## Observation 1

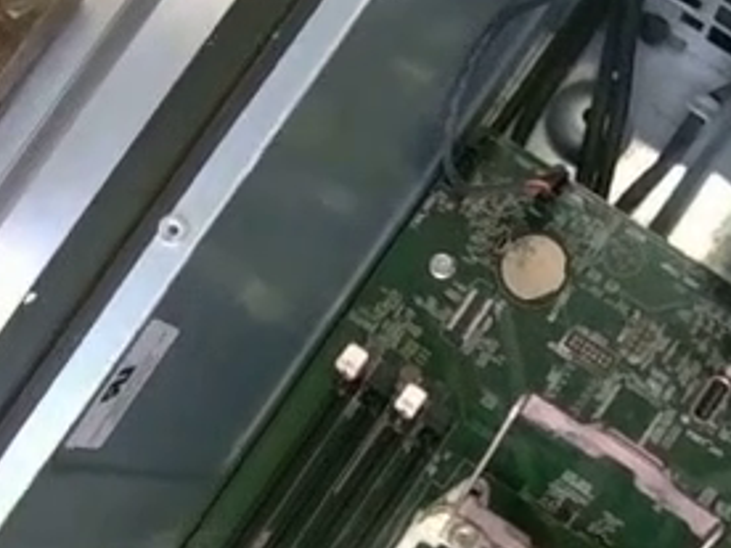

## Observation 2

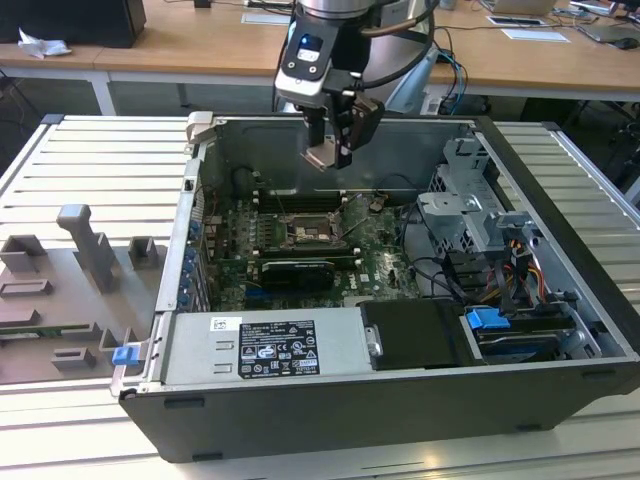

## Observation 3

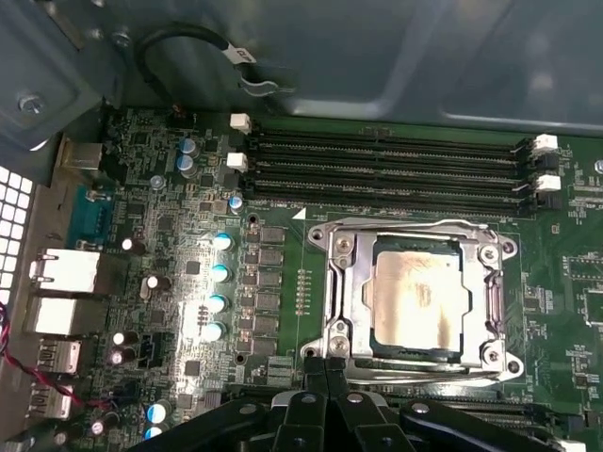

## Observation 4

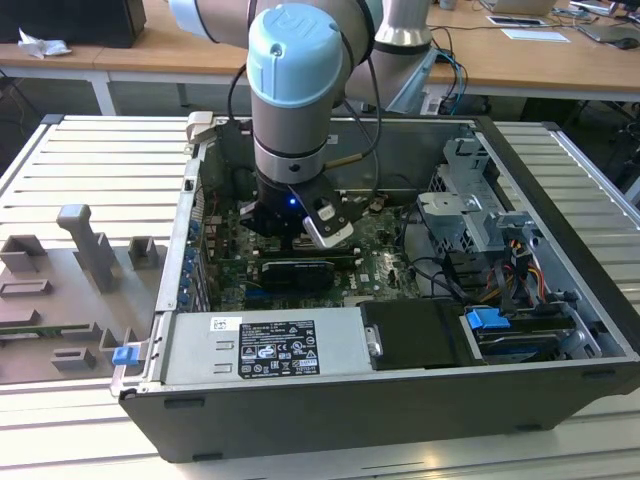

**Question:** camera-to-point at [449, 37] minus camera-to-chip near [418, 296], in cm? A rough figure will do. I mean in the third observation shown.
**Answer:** -3 cm

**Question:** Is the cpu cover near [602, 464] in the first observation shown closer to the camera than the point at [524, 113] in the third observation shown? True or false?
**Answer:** False

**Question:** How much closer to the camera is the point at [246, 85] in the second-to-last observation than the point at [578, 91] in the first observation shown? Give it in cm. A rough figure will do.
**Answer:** 17 cm

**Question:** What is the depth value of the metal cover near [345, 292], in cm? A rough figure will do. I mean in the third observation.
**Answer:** 17 cm

